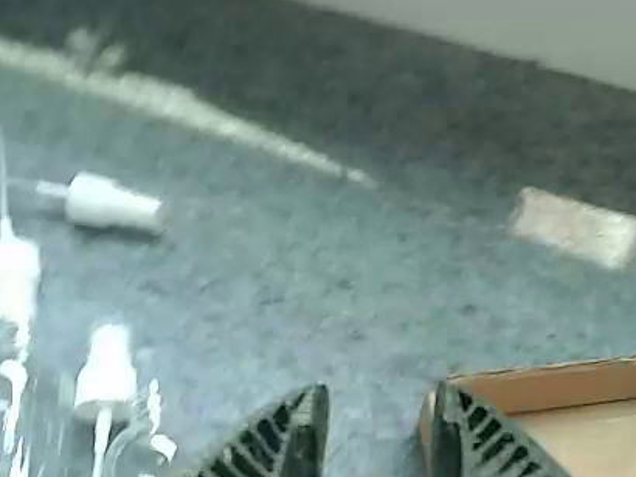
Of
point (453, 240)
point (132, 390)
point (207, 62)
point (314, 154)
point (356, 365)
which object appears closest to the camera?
point (132, 390)

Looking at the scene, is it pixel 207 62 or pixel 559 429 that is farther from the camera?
pixel 207 62

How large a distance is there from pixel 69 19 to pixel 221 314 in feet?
0.702

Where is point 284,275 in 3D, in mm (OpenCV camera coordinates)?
(-16, 18, 332)

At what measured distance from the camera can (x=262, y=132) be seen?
1.249 feet

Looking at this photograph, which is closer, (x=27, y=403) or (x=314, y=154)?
(x=27, y=403)

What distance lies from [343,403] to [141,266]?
114 millimetres

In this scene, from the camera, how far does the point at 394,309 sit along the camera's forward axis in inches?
12.74

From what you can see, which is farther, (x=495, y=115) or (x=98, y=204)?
(x=495, y=115)

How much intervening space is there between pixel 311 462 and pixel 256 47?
34.4 centimetres

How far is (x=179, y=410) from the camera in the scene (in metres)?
0.295

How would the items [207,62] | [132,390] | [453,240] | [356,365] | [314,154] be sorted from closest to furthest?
[132,390]
[356,365]
[453,240]
[314,154]
[207,62]

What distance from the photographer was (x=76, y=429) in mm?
291

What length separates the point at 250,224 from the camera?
13.69 inches

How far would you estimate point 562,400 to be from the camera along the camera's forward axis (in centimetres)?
28.7

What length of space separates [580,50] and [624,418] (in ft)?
0.712

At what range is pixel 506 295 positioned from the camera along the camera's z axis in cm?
32.8

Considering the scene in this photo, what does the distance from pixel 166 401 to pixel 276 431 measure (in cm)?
20.5

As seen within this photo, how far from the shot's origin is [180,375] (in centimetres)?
30.4

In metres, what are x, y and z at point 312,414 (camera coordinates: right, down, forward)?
(-0.001, 0.027, 0.108)

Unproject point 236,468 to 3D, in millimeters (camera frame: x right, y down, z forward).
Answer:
(-11, 32, 98)

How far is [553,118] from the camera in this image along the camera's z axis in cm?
39.1

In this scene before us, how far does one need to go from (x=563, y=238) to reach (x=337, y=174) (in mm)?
121
